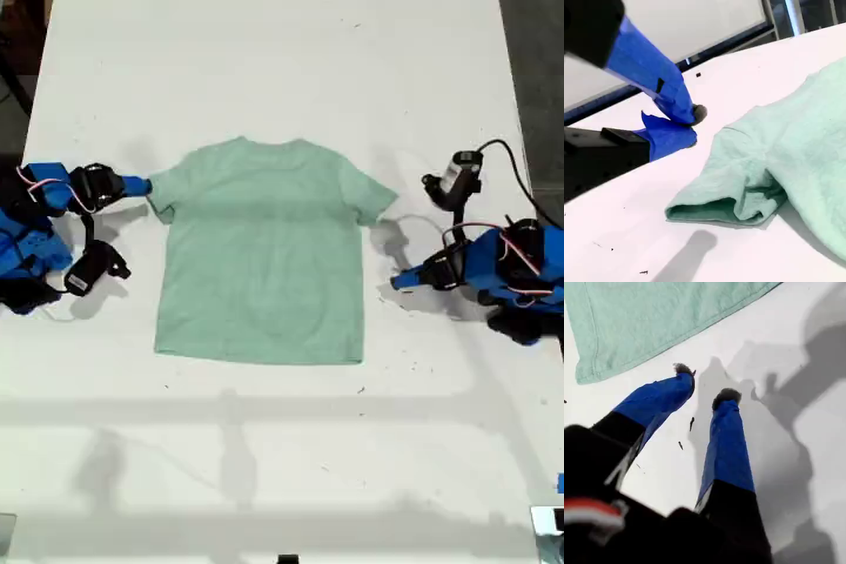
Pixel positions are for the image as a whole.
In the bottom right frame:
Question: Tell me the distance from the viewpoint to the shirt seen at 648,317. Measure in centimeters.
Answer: That's 22.3 cm.

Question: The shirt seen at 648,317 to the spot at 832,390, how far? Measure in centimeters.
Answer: Looks like 14.6 cm.

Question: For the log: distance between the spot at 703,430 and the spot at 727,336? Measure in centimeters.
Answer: That's roughly 6.9 cm.

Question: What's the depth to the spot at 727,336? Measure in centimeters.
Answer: I'd estimate 18.5 cm.

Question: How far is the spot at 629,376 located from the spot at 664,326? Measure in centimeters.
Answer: I get 6.0 cm.

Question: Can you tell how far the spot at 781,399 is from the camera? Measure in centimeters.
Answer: Its depth is about 17.1 cm.

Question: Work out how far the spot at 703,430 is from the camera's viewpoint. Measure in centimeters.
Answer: Approximately 21.4 cm.

